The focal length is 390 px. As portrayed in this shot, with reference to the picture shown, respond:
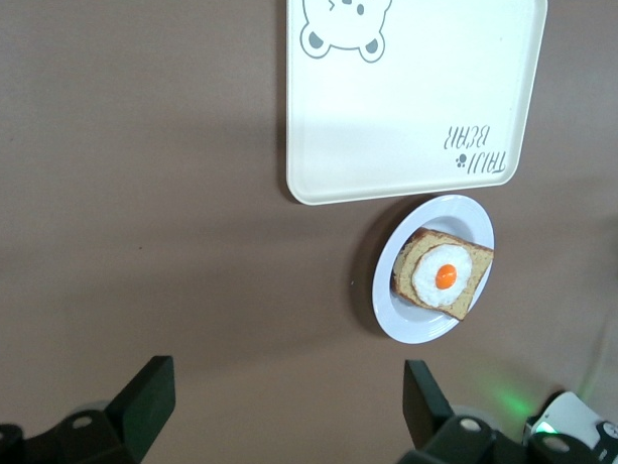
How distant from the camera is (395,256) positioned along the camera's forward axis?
1.643 ft

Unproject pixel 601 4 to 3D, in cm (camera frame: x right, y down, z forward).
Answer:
(43.8, -34.1, 57.7)

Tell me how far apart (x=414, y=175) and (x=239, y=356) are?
12.53 inches

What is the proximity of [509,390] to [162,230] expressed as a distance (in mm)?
763

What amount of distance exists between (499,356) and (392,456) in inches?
10.76

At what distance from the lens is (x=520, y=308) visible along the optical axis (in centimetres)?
72.0

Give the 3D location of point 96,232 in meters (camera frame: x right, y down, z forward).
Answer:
(-0.196, 0.001, 0.361)

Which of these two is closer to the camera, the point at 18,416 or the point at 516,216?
the point at 18,416

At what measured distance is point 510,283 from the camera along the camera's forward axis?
0.683m

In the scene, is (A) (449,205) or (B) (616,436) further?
(B) (616,436)

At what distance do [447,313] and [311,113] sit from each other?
34.4cm

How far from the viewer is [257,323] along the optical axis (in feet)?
1.538

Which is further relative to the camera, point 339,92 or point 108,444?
point 339,92

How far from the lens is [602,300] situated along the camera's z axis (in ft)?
2.834

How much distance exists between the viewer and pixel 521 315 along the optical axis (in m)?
0.728

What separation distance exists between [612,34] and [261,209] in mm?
632

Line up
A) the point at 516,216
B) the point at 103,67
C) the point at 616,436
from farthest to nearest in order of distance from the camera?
the point at 616,436 > the point at 516,216 > the point at 103,67

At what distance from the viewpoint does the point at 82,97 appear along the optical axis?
1.069 feet

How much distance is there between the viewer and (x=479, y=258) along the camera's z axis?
550mm

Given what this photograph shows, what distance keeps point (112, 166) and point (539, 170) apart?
620 millimetres

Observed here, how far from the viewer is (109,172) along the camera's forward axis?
0.351m

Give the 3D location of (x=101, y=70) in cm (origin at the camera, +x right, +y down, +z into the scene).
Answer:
(-17.3, -13.5, 32.7)

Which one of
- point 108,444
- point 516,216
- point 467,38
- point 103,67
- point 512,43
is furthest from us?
point 516,216
